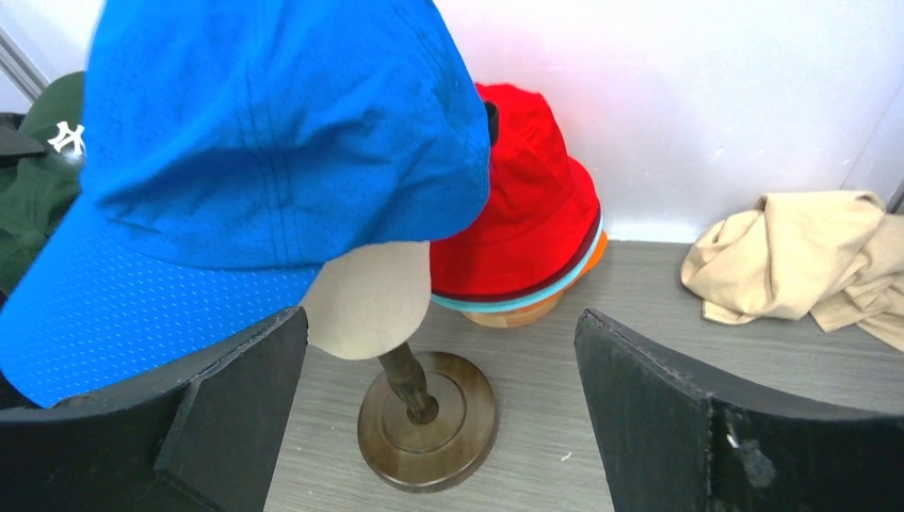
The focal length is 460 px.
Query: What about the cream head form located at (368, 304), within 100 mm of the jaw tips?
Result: No
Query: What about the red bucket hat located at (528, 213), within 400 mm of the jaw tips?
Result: Yes
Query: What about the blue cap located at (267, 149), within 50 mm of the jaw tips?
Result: No
